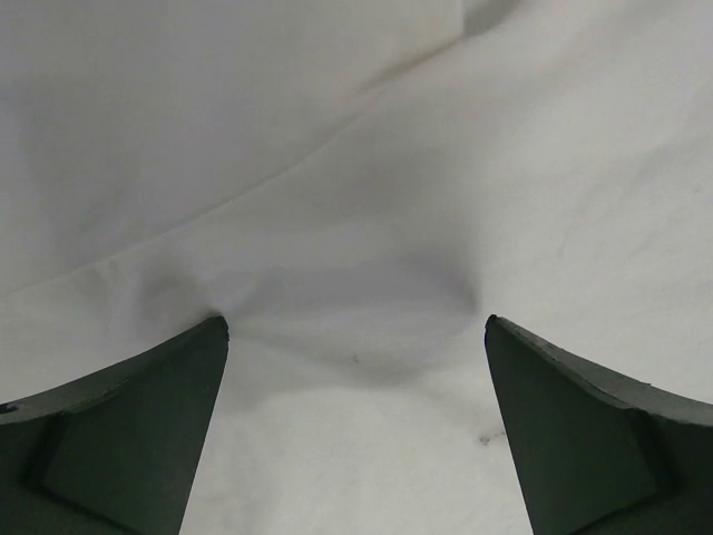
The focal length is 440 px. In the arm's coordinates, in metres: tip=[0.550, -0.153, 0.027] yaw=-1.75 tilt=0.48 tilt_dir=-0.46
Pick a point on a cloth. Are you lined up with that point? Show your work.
Cloth: pixel (368, 201)
Going straight down, the gripper lands at: (351, 314)
Gap right in the picture ~ 0.006 m
Gap up in the picture ~ 0.042 m
Picture right, in the arm's axes = (cos(yaw), sin(yaw)) = (cos(-1.75), sin(-1.75)) = (-0.178, -0.984)
Picture up, in the arm's axes = (-sin(yaw), cos(yaw)) = (0.984, -0.178)
Move = gap right * picture right + gap up * picture up = 0.006 * (-0.178, -0.984) + 0.042 * (0.984, -0.178) = (0.040, -0.013) m
Goal = tip + move = (0.550, -0.153) + (0.040, -0.013) = (0.590, -0.166) m
Length of the move = sqrt(0.040**2 + (-0.013)**2) = 0.042 m
Lined up (within 0.02 m)? 0.042 >= 0.02, so no
